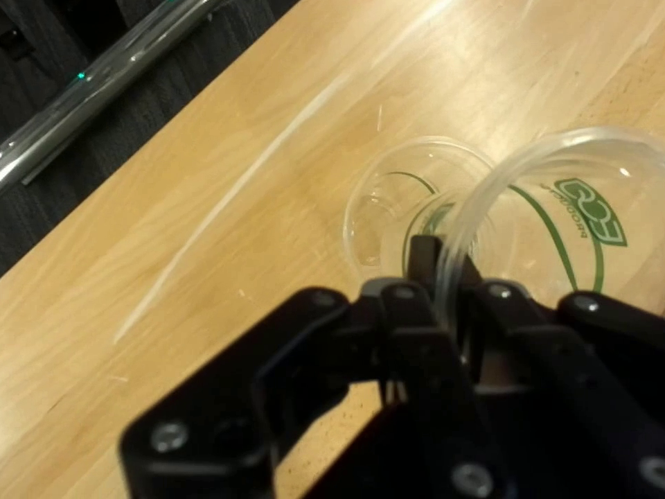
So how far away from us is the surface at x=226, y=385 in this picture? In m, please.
0.092 m.
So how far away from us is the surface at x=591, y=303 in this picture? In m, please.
0.117 m.
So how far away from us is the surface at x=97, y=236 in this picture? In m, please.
0.323 m.
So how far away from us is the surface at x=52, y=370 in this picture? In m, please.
0.316 m.
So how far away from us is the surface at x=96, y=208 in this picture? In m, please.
0.324 m.
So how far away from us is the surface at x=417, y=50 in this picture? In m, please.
0.366 m.
